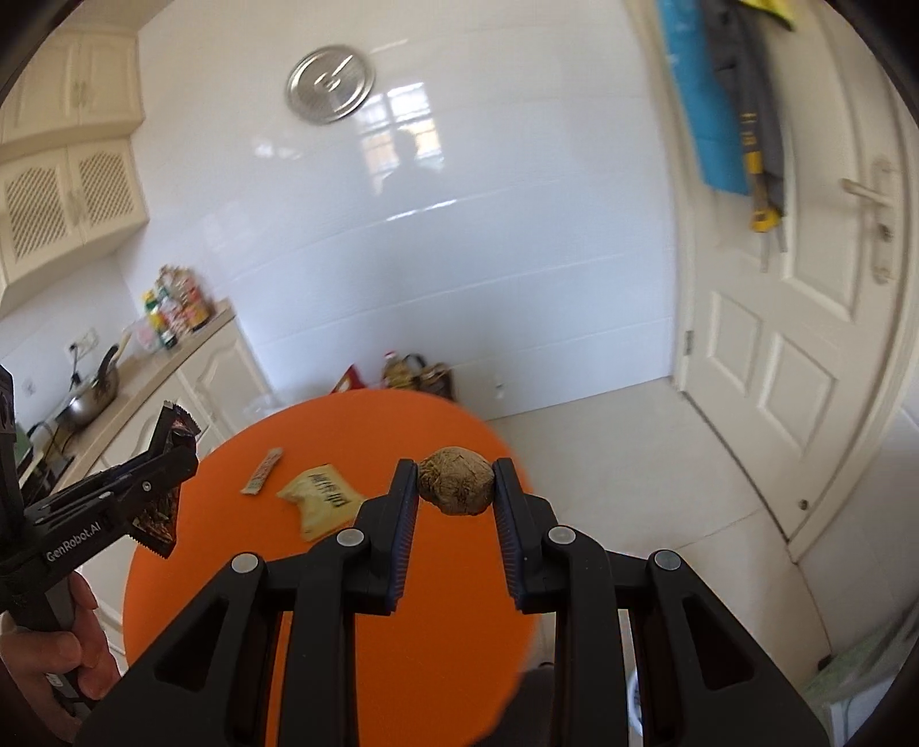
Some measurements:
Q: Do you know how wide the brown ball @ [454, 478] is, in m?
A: It's about 0.024 metres across.
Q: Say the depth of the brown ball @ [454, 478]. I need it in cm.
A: It's 10.6 centimetres away.
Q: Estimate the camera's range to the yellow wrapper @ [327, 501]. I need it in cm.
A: Estimated at 35.2 centimetres.
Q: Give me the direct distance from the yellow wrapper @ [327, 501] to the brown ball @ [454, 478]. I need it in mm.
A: Looks like 299 millimetres.
